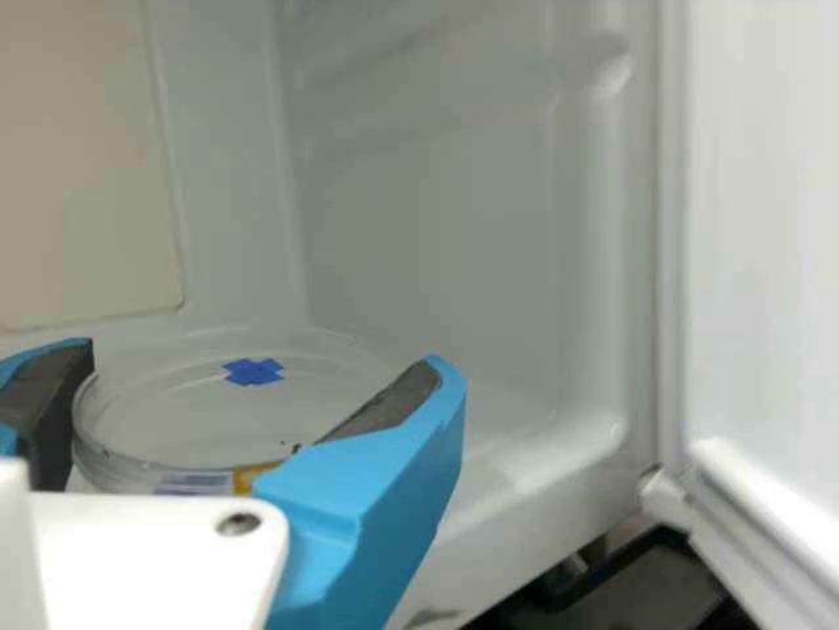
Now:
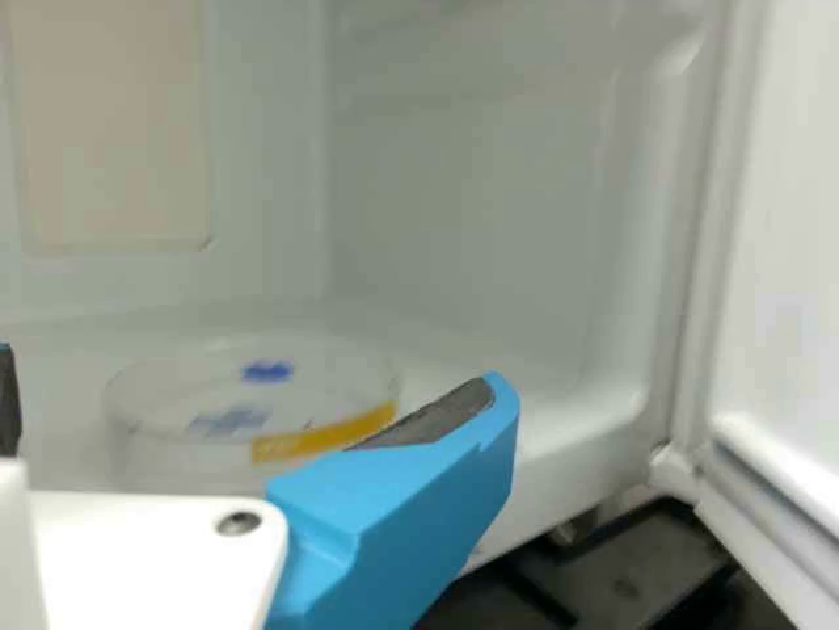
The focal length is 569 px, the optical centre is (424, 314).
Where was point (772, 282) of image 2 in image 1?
[730, 302]
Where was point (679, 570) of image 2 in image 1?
[678, 607]
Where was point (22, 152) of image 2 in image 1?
out of view
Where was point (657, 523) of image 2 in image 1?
[655, 556]
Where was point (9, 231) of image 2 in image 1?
out of view
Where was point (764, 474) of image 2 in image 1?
[747, 505]
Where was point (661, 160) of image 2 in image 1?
[609, 184]
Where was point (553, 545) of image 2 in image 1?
[546, 594]
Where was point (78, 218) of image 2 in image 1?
[50, 294]
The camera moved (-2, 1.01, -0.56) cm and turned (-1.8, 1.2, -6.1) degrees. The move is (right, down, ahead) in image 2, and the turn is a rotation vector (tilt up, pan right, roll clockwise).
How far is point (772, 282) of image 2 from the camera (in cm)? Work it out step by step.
In image 1: (730, 302)
Lens distortion: small
With the camera's turn undone = (730, 302) rotated by (1.8, -1.2, 6.1) degrees = (715, 316)
Shift in x = 715 - 772 = -57 px
Pixels from centre = 715 - 424 = 291 px
Depth = (focal length * move right - pixels from centre * move ahead) / shift = (569 * (-2) - 291 * (-0.56)) / (-57) = (-1138 - (-162.96)) / (-57) = -975.04 / (-57) = 17.1 cm
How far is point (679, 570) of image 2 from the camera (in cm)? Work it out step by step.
In image 1: (678, 607)
Lens distortion: small
With the camera's turn undone = (678, 607) rotated by (1.8, -1.2, 6.1) degrees = (629, 606)
Shift in x = 629 - 679 = -50 px
Pixels from centre = 629 - 424 = 205 px
Depth = (focal length * move right - pixels from centre * move ahead) / shift = (569 * (-2) - 205 * (-0.56)) / (-50) = (-1138 - (-114.8)) / (-50) = -1023.2 / (-50) = 20.5 cm
